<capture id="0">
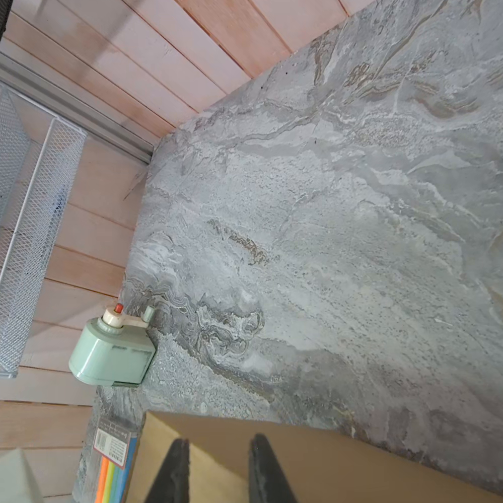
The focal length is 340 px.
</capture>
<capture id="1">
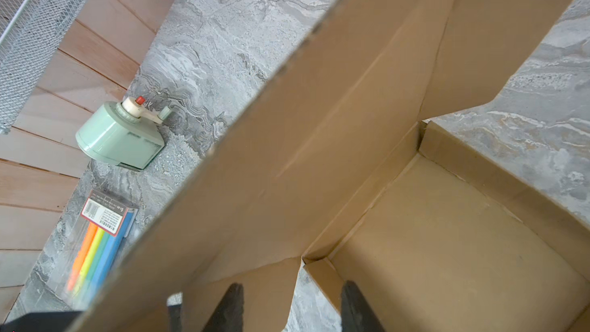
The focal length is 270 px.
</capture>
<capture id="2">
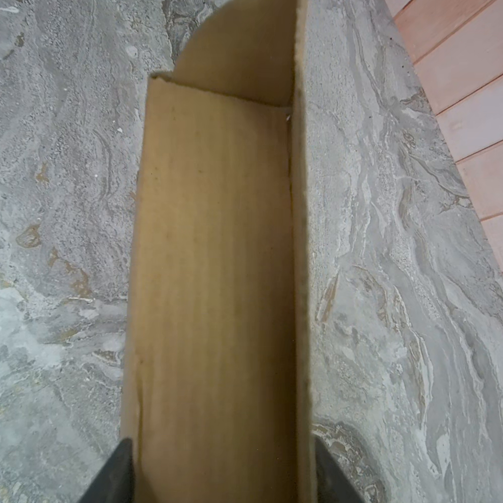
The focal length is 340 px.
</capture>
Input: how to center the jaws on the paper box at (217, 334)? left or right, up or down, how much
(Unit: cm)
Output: 0.1 to the right, 2.9 up
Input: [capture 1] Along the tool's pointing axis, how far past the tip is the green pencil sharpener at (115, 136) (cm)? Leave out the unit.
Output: 25.0
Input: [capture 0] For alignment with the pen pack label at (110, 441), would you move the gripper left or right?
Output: left
